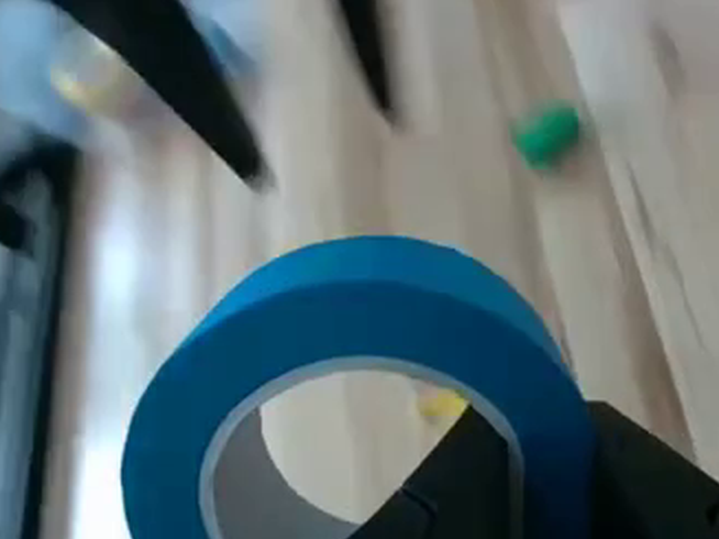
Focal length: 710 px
> What's farther from the viewpoint: the spot at <513, 128> or the spot at <82, 168>? Return JSON.
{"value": "spot at <82, 168>"}
> Checking: how far is the spot at <333, 353> from the spot at <82, 168> in centimeters? Return JSON.
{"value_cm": 60.7}
> How far does the spot at <333, 353> lie from the point of view of this shot in centimeters? Return JSON.
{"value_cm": 8.6}
> Taking the spot at <491, 353> as the closer one, how much farther is the spot at <100, 7> in centimeters? Return JSON.
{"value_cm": 8.1}
